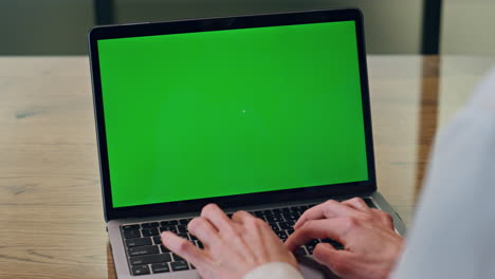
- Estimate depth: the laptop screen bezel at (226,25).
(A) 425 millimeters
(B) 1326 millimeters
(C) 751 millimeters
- B
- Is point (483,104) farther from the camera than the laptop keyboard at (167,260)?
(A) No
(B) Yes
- A
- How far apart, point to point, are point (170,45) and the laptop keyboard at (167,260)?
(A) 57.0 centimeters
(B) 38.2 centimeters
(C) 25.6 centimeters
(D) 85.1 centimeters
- C
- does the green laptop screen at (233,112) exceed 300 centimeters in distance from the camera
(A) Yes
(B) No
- B
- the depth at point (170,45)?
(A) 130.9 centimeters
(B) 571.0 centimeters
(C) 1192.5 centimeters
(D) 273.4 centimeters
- A
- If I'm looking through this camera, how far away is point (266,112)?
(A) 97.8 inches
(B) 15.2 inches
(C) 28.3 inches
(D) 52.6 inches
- D
